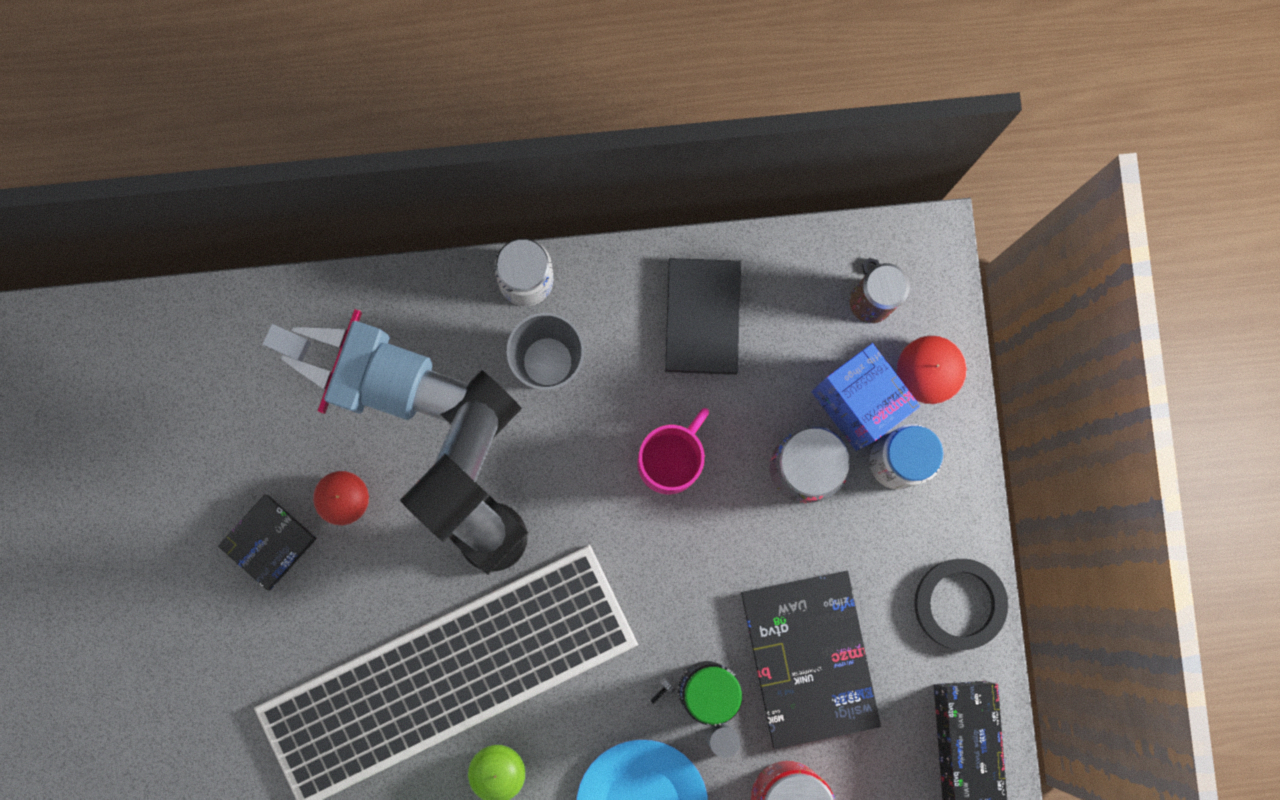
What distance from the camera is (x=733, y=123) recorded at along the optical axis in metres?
2.184

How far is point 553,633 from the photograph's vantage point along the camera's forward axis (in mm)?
2383

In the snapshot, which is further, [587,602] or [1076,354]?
[1076,354]

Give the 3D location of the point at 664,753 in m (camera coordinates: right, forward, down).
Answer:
(0.029, 2.373, 0.412)

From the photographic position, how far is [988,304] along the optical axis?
3.132 meters

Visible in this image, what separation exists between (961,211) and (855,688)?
585mm

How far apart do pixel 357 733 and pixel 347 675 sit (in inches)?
2.68

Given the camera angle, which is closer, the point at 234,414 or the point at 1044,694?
the point at 234,414

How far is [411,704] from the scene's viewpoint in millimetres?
2369

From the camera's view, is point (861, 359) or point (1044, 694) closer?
point (861, 359)

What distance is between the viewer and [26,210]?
218.5cm

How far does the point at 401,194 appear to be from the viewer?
2.302 m

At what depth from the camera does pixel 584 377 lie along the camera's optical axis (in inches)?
95.51

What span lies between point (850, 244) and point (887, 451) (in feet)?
0.961

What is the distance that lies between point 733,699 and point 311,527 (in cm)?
54.3

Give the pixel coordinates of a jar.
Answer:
(810, 464)

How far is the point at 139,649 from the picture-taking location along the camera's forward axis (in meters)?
2.385

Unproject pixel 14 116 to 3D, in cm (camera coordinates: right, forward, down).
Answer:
(-96.1, 312.7, -43.5)
